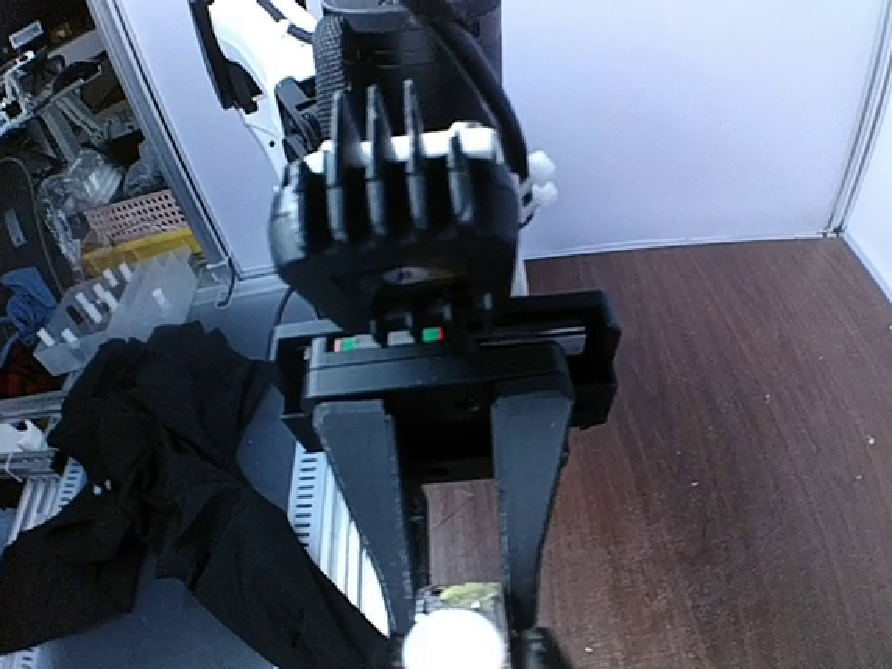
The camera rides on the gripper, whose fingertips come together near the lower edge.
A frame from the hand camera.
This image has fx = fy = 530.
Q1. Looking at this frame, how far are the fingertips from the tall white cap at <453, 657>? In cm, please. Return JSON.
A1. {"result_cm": 1.9}

